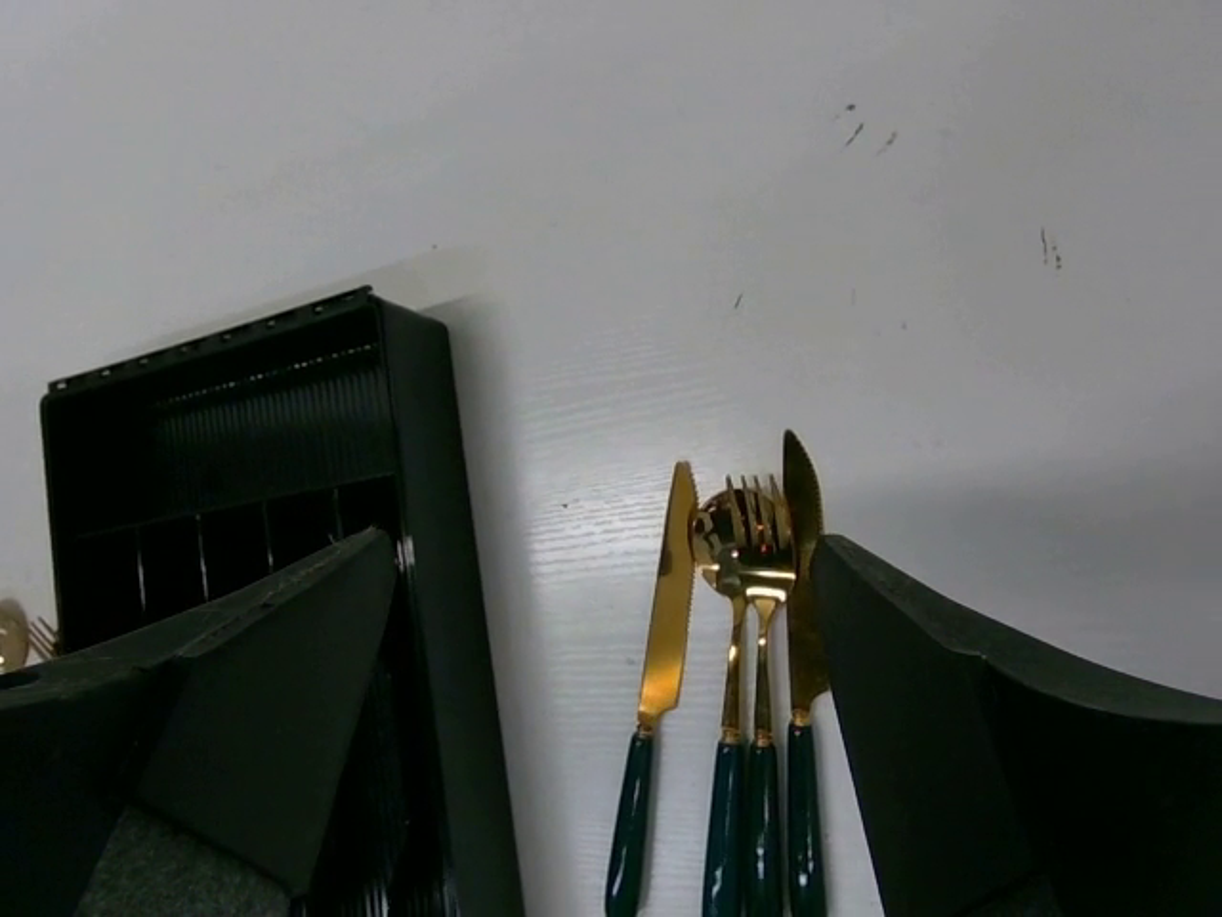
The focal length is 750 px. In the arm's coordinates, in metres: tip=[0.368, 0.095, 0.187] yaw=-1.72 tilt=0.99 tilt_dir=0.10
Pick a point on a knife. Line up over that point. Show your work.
Knife: at (676, 568)
Spot straight below the gripper: (759, 529)
Gap right in the picture ≈ -0.038 m
Gap up in the picture ≈ -0.017 m
Picture right, in the arm's axes = (cos(yaw), sin(yaw)) = (cos(-1.72), sin(-1.72)) = (-0.149, -0.989)
Picture up, in the arm's axes = (-sin(yaw), cos(yaw)) = (0.989, -0.149)
Move = gap right · picture right + gap up · picture up = -0.038 · (-0.149, -0.989) + (-0.017) · (0.989, -0.149) = (-0.011, 0.040) m
Goal = tip + move = (0.368, 0.095) + (-0.011, 0.040) = (0.357, 0.135) m
Length of the move = √((-0.011)² + 0.040²) = 0.041 m
Lined up before moving (within 0.02 m)? 0.041 ≥ 0.02, so no
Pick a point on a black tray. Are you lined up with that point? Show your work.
Black tray: at (210, 459)
Spot straight below the gripper: (759, 529)
Gap right in the picture ≈ -0.294 m
Gap up in the picture ≈ 0.035 m
Picture right, in the arm's axes = (cos(yaw), sin(yaw)) = (cos(-1.72), sin(-1.72)) = (-0.149, -0.989)
Picture up, in the arm's axes = (-sin(yaw), cos(yaw)) = (0.989, -0.149)
Move = gap right · picture right + gap up · picture up = -0.294 · (-0.149, -0.989) + 0.035 · (0.989, -0.149) = (0.078, 0.286) m
Goal = tip + move = (0.368, 0.095) + (0.078, 0.286) = (0.446, 0.381) m
Length of the move = √(0.078² + 0.286²) = 0.296 m
Lined up (within 0.02 m)? 0.296 ≥ 0.02, so no
